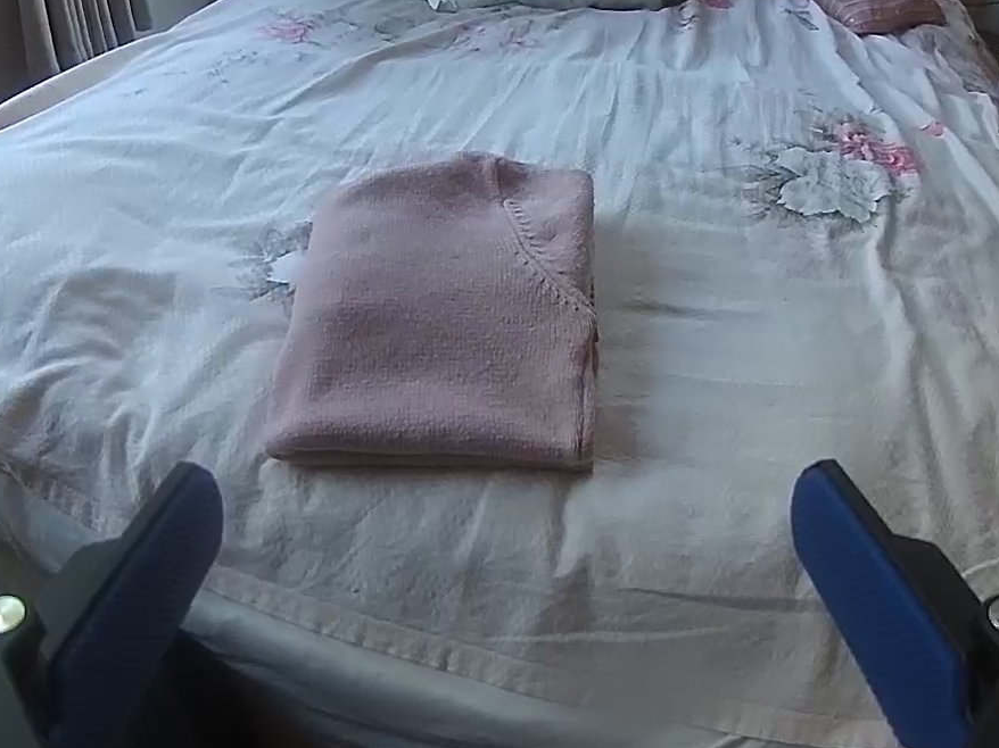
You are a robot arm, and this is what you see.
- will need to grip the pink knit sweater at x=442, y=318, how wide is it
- approx. 20.8 centimetres
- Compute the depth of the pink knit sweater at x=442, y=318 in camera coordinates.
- approx. 46.4 centimetres
